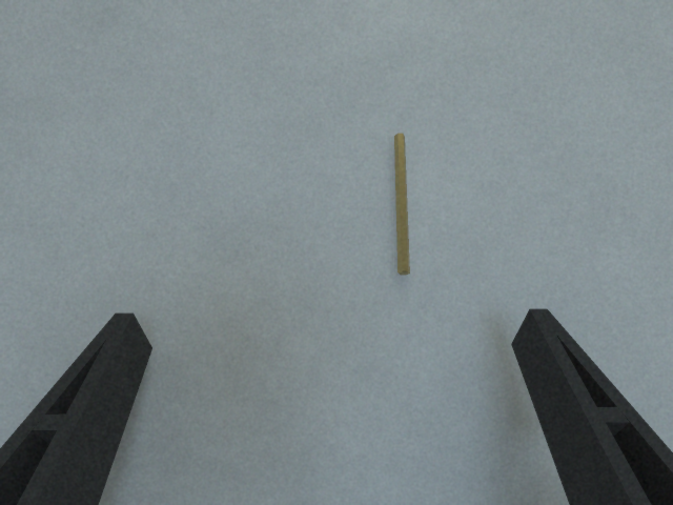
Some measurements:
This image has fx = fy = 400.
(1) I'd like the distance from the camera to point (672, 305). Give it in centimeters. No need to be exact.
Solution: Roughly 13 cm.
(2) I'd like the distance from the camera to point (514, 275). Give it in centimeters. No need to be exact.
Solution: Roughly 13 cm.
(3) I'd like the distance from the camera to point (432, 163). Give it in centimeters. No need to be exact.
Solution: Roughly 15 cm.
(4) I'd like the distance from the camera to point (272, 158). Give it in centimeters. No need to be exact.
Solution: Roughly 14 cm.
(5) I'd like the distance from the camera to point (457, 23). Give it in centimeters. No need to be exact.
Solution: Roughly 18 cm.
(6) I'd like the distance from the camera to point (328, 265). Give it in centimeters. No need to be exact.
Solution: Roughly 13 cm.
